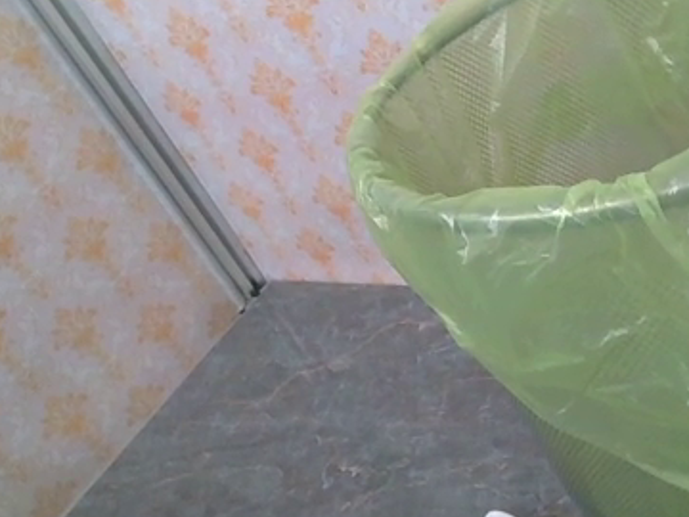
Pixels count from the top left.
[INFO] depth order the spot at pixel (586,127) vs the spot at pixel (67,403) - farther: spot at pixel (67,403)
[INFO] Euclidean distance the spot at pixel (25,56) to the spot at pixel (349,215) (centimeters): 35
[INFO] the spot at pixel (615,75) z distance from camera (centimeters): 43
